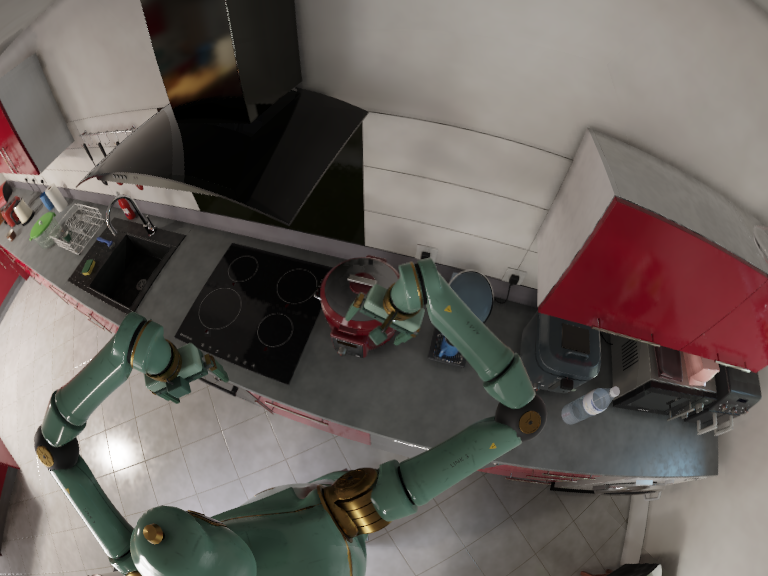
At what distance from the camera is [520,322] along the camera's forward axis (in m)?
1.332

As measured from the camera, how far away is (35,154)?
99.5cm

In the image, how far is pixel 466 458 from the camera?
1.532ft

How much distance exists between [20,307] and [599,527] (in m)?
6.031

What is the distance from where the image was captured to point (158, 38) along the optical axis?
494mm

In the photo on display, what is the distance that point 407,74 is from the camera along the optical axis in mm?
748

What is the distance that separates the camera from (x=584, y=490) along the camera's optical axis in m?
1.631

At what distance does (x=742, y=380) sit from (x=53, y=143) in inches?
147.83

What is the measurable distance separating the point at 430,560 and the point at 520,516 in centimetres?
61.7

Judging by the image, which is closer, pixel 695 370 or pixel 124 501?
pixel 695 370

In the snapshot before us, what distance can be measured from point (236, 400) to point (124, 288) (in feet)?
3.381

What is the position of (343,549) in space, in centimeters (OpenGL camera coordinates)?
(-6.3, -41.0, -40.1)

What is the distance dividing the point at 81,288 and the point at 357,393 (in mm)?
1710

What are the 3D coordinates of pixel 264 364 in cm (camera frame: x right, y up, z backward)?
(-46.1, -29.5, -119.3)

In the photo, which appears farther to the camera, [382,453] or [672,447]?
[382,453]

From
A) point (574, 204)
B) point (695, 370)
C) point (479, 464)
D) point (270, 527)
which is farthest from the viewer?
point (695, 370)

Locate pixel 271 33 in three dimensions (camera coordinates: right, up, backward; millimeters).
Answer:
(-273, 618, -602)

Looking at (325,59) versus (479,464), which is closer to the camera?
(479,464)

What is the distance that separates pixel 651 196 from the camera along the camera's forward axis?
545 mm

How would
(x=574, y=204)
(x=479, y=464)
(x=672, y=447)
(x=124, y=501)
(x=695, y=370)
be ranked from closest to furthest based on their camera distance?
(x=479, y=464) → (x=574, y=204) → (x=695, y=370) → (x=672, y=447) → (x=124, y=501)

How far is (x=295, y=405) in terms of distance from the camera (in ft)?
3.665

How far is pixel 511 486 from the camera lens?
1.702 metres

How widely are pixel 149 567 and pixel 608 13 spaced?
1.222 m
